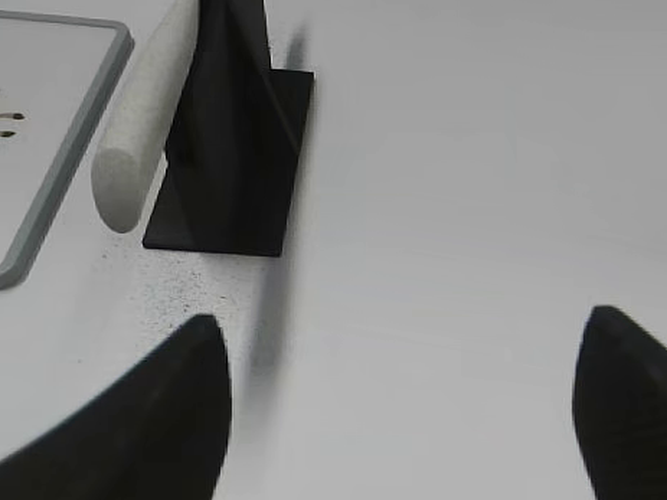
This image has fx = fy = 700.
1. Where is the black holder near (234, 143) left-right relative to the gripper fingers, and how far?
left by 0.093 meters
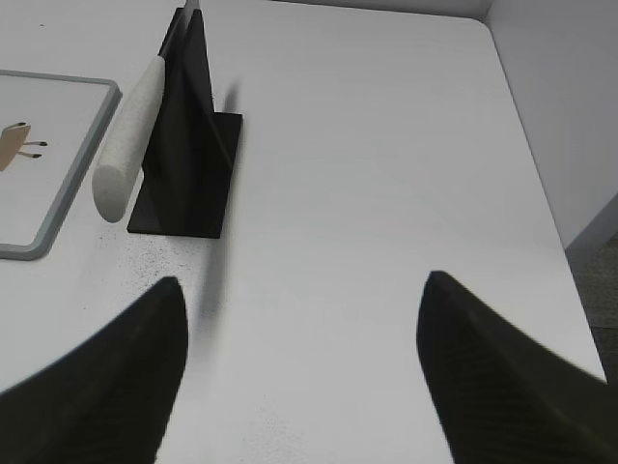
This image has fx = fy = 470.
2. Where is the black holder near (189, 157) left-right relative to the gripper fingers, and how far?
left by 0.093 meters
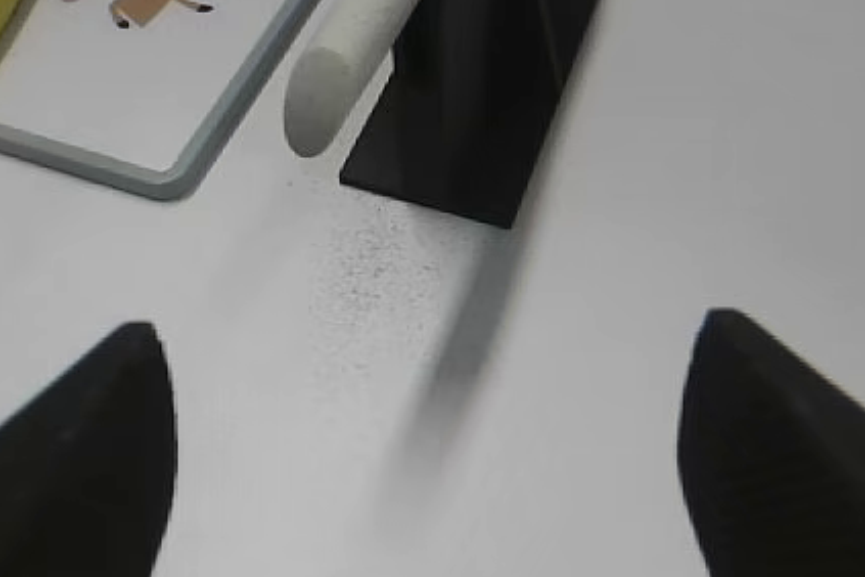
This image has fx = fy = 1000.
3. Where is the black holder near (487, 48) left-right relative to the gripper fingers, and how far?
right by 0.028 meters
